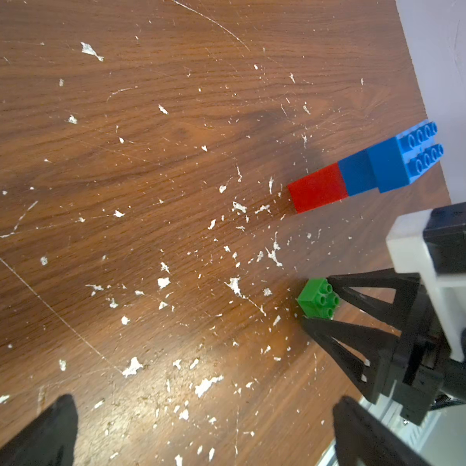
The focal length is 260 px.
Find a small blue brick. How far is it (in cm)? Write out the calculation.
Pixel: (355, 169)
Edges: (351, 155), (364, 191)
Apparent size = √((364 − 351)² + (191 − 155)²) = 38 px
Real size ≈ 3.1 cm
Depth = focal length × real size ÷ apparent size = 260 × 3.1 ÷ 38 = 21.2 cm
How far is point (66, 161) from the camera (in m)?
0.174
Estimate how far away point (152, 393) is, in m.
0.186
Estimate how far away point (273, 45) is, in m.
0.304
